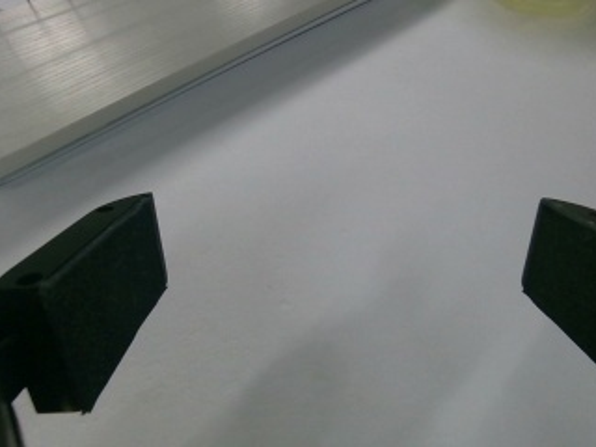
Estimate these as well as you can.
**What distance separates pixel (19, 40) from the camera? (in cm)**
26.3

**Camera-to-pixel (252, 28) range? (in cm)**
25.8

**Pixel (481, 168) nearer to the lens than pixel (298, 82)?**
yes

**Judge whether pixel (17, 207) lies more than 10 centimetres away from the camera.**
yes

**Straight-line distance, pixel (481, 168) to pixel (123, 120)? (in cm)**
19.5

